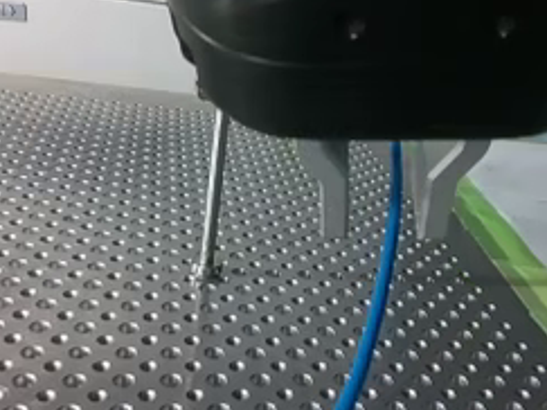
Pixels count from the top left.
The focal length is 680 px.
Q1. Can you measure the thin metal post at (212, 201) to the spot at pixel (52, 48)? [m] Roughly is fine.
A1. 0.88 metres

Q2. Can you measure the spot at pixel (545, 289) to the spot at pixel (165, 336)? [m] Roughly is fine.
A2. 0.25 metres

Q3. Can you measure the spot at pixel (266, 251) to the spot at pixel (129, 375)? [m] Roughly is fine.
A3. 0.15 metres

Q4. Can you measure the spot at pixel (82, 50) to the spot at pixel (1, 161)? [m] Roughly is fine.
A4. 0.70 metres

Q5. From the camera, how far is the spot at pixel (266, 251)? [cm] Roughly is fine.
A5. 43 centimetres

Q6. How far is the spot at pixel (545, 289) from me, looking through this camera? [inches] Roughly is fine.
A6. 17 inches

